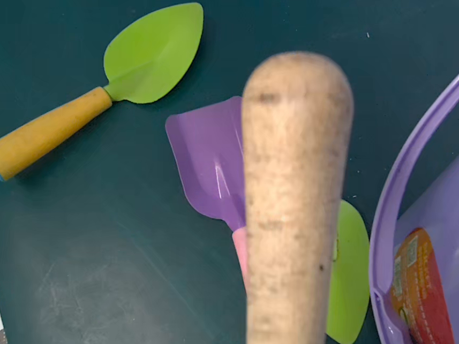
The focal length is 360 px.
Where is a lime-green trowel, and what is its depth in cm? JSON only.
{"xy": [149, 53], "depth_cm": 32.5}
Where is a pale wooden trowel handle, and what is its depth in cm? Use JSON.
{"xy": [295, 114], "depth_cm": 6.0}
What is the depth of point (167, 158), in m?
0.303
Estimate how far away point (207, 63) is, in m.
0.329
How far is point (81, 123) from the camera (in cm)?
29.6
